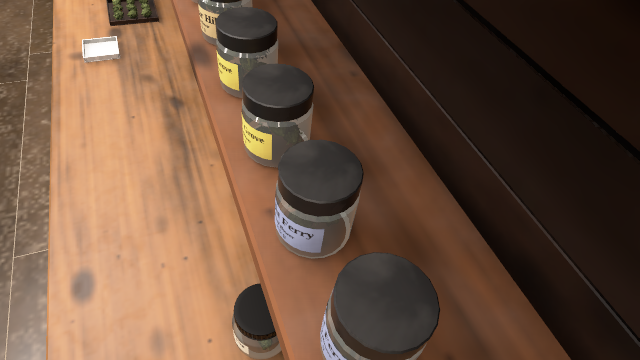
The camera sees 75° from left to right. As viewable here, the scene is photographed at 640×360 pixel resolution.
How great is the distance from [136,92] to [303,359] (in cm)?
98.4

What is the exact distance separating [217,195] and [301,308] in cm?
62.9

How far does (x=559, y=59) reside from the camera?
0.268 meters

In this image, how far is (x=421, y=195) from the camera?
0.368 meters

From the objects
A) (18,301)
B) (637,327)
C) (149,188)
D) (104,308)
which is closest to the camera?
(637,327)

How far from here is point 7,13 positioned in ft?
9.402

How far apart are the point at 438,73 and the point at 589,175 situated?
16.4 centimetres

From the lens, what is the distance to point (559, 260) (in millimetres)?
299

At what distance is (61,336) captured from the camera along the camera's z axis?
0.671 meters

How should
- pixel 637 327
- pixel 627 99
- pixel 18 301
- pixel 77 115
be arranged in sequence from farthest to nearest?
pixel 18 301 > pixel 77 115 > pixel 637 327 > pixel 627 99

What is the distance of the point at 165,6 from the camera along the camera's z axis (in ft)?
4.457

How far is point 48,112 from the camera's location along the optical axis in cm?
228.7

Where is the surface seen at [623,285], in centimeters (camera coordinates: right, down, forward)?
(18.6, 6.5, 25.7)

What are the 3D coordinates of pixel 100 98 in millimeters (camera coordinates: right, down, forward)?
(-545, -202, 1044)

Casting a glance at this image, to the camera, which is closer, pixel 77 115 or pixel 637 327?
pixel 637 327

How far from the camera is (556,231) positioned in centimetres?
29.6

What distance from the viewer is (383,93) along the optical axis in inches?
19.09

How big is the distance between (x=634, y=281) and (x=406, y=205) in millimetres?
162

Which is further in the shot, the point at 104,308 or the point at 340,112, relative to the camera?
the point at 104,308

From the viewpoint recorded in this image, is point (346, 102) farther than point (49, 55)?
No

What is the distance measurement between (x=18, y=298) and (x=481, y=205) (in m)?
1.856

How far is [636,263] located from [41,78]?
2.938 m

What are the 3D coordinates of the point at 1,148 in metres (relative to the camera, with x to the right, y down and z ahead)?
(-1.585, -0.157, 2.091)
